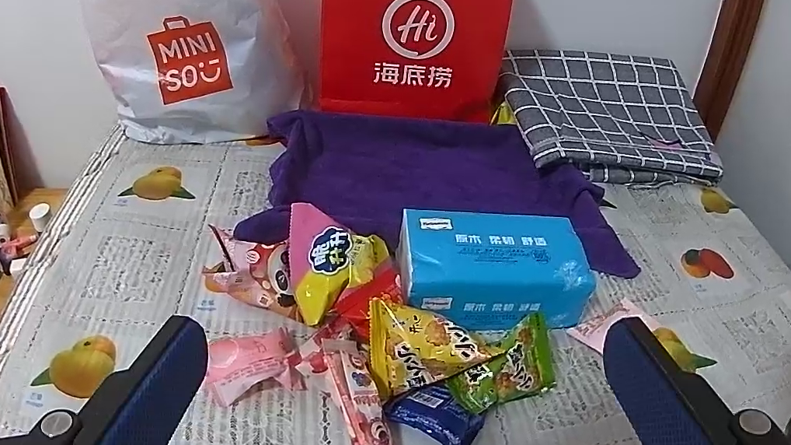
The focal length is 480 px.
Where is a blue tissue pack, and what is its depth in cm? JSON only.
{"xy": [482, 270], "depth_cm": 35.6}
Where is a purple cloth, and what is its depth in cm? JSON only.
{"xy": [360, 168], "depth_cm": 55.0}
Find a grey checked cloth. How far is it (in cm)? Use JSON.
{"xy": [619, 116], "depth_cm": 64.9}
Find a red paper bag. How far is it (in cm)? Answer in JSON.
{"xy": [416, 0], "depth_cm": 52.0}
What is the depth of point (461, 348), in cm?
29.2
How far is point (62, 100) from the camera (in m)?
0.628
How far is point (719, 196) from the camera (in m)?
0.606
